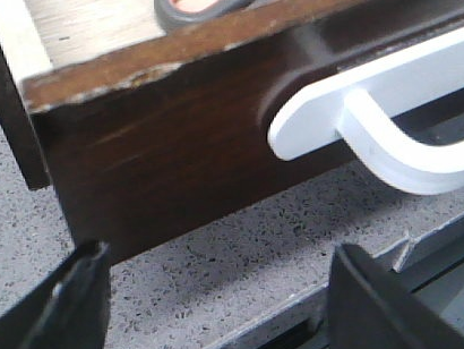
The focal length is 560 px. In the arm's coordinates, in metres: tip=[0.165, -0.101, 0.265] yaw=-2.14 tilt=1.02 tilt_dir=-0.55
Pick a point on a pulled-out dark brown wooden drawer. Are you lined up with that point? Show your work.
Pulled-out dark brown wooden drawer: at (188, 138)
Spot straight below the gripper: below the image
Gap right in the image ~ -0.008 m
Gap up in the image ~ 0.033 m
Image right, in the arm's axes = (cos(yaw), sin(yaw)) = (cos(-2.14), sin(-2.14)) = (-0.539, -0.842)
Image up, in the arm's axes = (-sin(yaw), cos(yaw)) = (0.842, -0.539)
Move = gap right * image right + gap up * image up = -0.008 * (-0.539, -0.842) + 0.033 * (0.842, -0.539) = (0.032, -0.011) m
Target = tip + move = (0.165, -0.101) + (0.032, -0.011) = (0.197, -0.112) m
Length of the move = sqrt(0.032**2 + (-0.011)**2) = 0.034 m
Lined up (within 0.02 m)? 0.034 >= 0.02, so no
